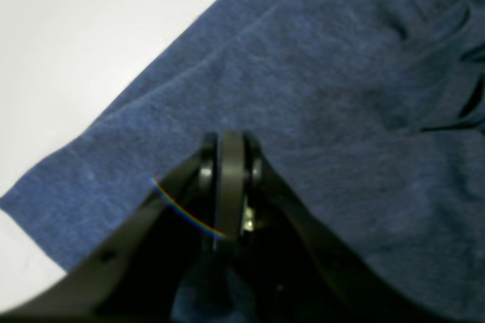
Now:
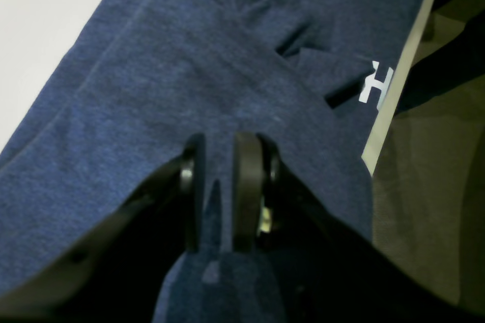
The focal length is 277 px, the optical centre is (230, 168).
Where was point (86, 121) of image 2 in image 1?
[245, 70]
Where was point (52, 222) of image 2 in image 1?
hidden
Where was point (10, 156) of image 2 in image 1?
[144, 86]
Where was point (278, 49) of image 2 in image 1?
[471, 50]
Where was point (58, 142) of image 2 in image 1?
[210, 84]
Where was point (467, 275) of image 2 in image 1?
out of view
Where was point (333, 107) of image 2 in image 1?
out of view
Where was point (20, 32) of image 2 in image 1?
out of view
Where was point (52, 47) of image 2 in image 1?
out of view
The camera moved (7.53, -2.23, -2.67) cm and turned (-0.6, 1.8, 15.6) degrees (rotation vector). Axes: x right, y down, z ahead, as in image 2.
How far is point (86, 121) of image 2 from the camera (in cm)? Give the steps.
In image 1: (245, 70)
Lens distortion: small
With the camera's turn undone = (245, 70) rotated by (0.6, -1.8, -15.6) degrees = (209, 67)
Disparity in x = 209 - 86 = 123 px
Pixels from centre = 209 - 230 = -21 px
Depth = (focal length * move right - pixels from centre * move ahead) / disparity = (277 * 7.53 - (-21) * (-2.67)) / 123 = (2085.81 - 56.07) / 123 = 2029.74 / 123 = 16.5 cm
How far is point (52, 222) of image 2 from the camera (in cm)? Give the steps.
In image 1: hidden, so can't triangulate
Depth ~ 15.5 cm
